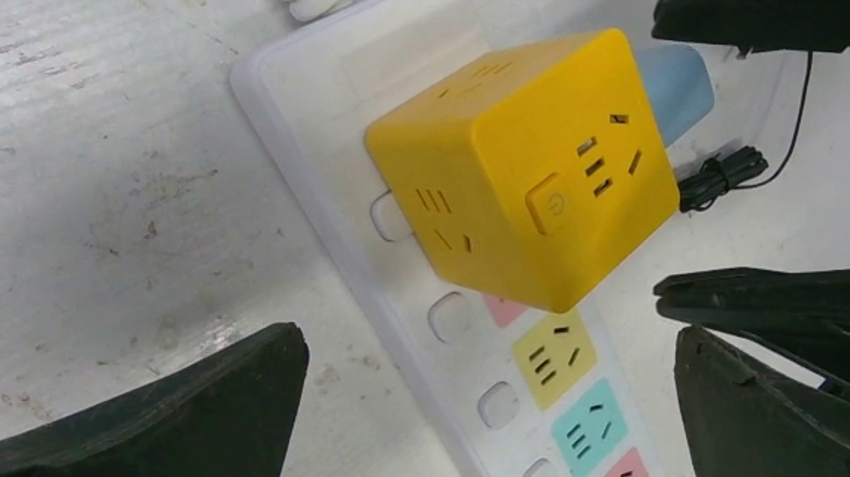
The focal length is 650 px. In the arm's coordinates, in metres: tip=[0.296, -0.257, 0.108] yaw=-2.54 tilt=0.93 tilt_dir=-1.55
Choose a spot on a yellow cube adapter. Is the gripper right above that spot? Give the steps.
Yellow cube adapter: pixel (519, 154)
Going straight down, the gripper lands at: (362, 288)
Error right in the picture ≈ 0.015 m
Error up in the picture ≈ 0.042 m
Picture right, in the arm's axes = (cos(yaw), sin(yaw)) = (cos(-2.54), sin(-2.54)) = (-0.824, -0.566)
Picture up, in the arm's axes = (-sin(yaw), cos(yaw)) = (0.566, -0.824)
Move = error right × picture right + error up × picture up = 0.015 × (-0.824, -0.566) + 0.042 × (0.566, -0.824) = (0.011, -0.043) m
New position = tip + move = (0.296, -0.257) + (0.011, -0.043) = (0.307, -0.300) m
Distance to move = √(0.011² + (-0.043)²) = 0.044 m
Lined up (within 0.02 m)? 0.044 ≥ 0.02, so no
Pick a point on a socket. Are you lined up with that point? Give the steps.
Socket: pixel (553, 352)
Going straight down, the gripper lands at: (362, 288)
Error right in the picture ≈ 0.077 m
Error up in the picture ≈ -0.034 m
Picture right, in the arm's axes = (cos(yaw), sin(yaw)) = (cos(-2.54), sin(-2.54)) = (-0.824, -0.566)
Picture up, in the arm's axes = (-sin(yaw), cos(yaw)) = (0.566, -0.824)
Move = error right × picture right + error up × picture up = 0.077 × (-0.824, -0.566) + (-0.034) × (0.566, -0.824) = (-0.083, -0.016) m
New position = tip + move = (0.296, -0.257) + (-0.083, -0.016) = (0.213, -0.273) m
Distance to move = √((-0.083)² + (-0.016)²) = 0.085 m
Lined up (within 0.02 m)? 0.085 ≥ 0.02, so no
